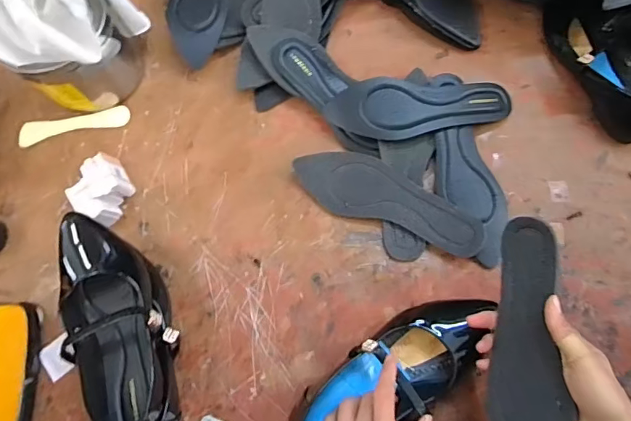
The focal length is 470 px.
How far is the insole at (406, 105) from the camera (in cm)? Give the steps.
Endpoints: (322, 110), (511, 110)
Physical size ≈ 23.4 cm
Size in the image = 511 - 322 = 189 px
Distance from the camera = focal length · physical size / size in the image = 470 · 23.4 / 189 = 58.2 cm
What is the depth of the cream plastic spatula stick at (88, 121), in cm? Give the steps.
Endpoints: (18, 137), (130, 112)
Physical size ≈ 15.2 cm
Size in the image = √((130 - 18)² + (137 - 112)²) = 115 px
Distance from the camera = focal length · physical size / size in the image = 470 · 15.2 / 115 = 62.1 cm
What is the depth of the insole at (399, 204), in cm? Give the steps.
Endpoints: (292, 164), (483, 230)
Physical size ≈ 23.8 cm
Size in the image = √((483 - 292)² + (230 - 164)²) = 202 px
Distance from the camera = focal length · physical size / size in the image = 470 · 23.8 / 202 = 55.4 cm
